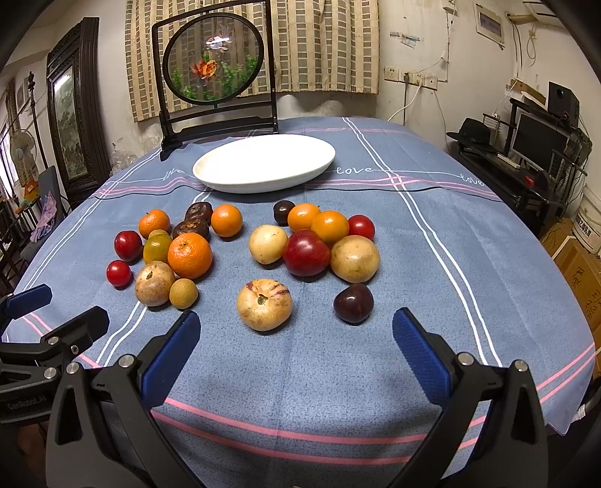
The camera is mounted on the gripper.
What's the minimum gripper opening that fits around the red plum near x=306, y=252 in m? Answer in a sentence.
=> A grasp on the red plum near x=306, y=252 requires a jaw opening of about 0.039 meters.
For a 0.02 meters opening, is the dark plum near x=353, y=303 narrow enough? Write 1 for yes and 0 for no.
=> 0
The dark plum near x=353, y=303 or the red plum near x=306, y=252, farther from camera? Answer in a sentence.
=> Between the dark plum near x=353, y=303 and the red plum near x=306, y=252, the greater distance from the camera belongs to the red plum.
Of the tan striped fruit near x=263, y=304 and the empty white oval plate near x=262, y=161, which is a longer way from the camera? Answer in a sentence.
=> When the tan striped fruit near x=263, y=304 and the empty white oval plate near x=262, y=161 are compared by camera distance, the farther is the empty white oval plate.
